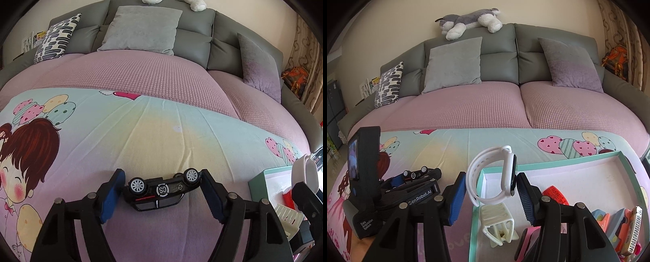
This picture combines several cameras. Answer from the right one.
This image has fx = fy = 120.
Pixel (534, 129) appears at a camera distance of 293 mm.
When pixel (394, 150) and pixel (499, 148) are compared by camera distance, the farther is pixel (394, 150).
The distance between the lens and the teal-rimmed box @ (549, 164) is 174 mm.
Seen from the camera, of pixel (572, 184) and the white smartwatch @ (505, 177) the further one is pixel (572, 184).
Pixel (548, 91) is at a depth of 507 mm.
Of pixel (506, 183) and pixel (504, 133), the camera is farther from pixel (504, 133).
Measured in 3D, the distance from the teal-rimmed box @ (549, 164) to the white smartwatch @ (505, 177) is 107 mm.
